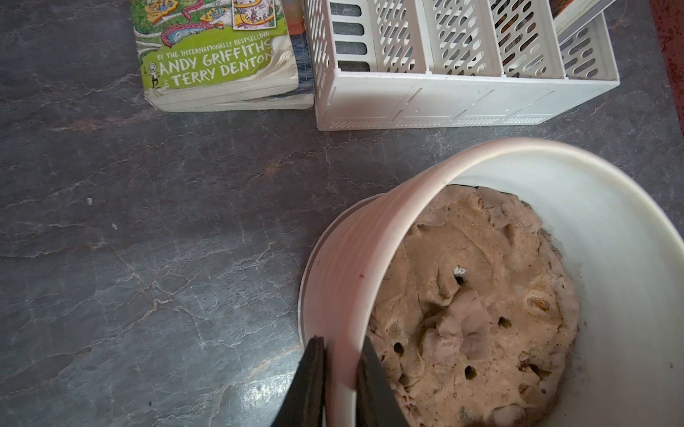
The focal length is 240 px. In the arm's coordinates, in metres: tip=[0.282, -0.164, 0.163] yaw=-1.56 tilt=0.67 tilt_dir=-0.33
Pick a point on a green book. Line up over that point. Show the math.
Green book: pixel (218, 55)
Going straight down, the gripper lands at: (339, 347)
Offset right in the picture: about -0.080 m
Offset up in the picture: about 0.196 m
Picture right, in the arm's axes = (cos(yaw), sin(yaw)) = (cos(-1.56), sin(-1.56)) = (0.011, -1.000)
Picture up, in the arm's axes = (-sin(yaw), cos(yaw)) = (1.000, 0.011)
Move = offset right * picture right + offset up * picture up = -0.080 * (0.011, -1.000) + 0.196 * (1.000, 0.011) = (0.195, 0.082) m
Target = tip + move = (0.282, -0.164) + (0.195, 0.082) = (0.477, -0.082) m
Distance to move = sqrt(0.195^2 + 0.082^2) = 0.212 m
Lined up already (within 0.02 m)? 0.212 >= 0.02, so no
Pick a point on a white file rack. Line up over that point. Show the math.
White file rack: pixel (444, 100)
Going straight down, the gripper lands at: (339, 347)
Offset right in the picture: about 0.134 m
Offset up in the picture: about 0.177 m
Picture right, in the arm's axes = (cos(yaw), sin(yaw)) = (cos(-1.56), sin(-1.56)) = (0.011, -1.000)
Picture up, in the arm's axes = (-sin(yaw), cos(yaw)) = (1.000, 0.011)
Move = offset right * picture right + offset up * picture up = 0.134 * (0.011, -1.000) + 0.177 * (1.000, 0.011) = (0.178, -0.132) m
Target = tip + move = (0.282, -0.164) + (0.178, -0.132) = (0.460, -0.296) m
Distance to move = sqrt(0.178^2 + (-0.132)^2) = 0.222 m
Lined up already (within 0.02 m)? 0.222 >= 0.02, so no
